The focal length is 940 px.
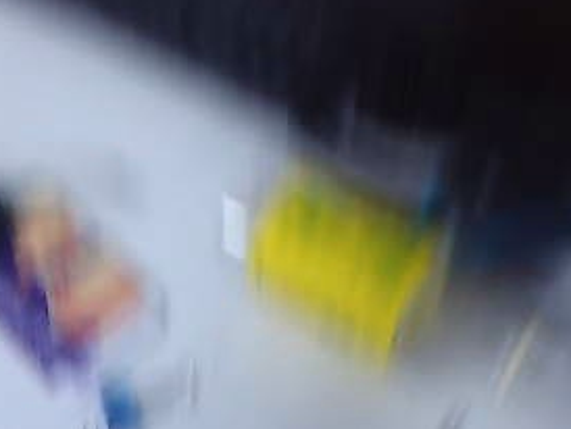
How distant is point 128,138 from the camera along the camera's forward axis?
0.54 meters

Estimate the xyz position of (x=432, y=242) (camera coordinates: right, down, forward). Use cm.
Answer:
(6.6, 1.3, 42.6)

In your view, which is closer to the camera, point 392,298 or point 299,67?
point 392,298

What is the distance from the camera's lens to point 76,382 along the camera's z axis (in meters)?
0.47

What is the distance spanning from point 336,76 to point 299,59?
0.95 inches

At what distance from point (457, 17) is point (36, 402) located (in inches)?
10.88

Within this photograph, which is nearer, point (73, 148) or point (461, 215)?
point (461, 215)

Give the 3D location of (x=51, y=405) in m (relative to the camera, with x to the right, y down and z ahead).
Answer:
(-0.116, 0.094, 0.467)

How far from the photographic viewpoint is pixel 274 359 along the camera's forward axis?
1.533ft

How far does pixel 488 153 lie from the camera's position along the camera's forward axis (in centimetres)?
46.3

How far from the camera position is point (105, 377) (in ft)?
1.54

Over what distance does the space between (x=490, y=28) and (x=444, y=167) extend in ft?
0.23

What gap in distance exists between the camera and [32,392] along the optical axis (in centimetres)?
47.2

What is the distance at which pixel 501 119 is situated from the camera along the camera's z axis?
1.550ft

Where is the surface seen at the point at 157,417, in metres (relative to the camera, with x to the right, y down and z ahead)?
(-0.062, 0.099, 0.458)

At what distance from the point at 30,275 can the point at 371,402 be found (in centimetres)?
19.2

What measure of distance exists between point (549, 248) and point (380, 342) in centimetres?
9.6

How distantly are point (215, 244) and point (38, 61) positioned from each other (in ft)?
0.57

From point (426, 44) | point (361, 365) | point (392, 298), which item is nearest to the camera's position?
point (392, 298)

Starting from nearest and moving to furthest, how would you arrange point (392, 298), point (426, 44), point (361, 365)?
1. point (392, 298)
2. point (361, 365)
3. point (426, 44)

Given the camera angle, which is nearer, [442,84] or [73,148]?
[442,84]

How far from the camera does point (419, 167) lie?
476 millimetres

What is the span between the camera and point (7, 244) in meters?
0.51
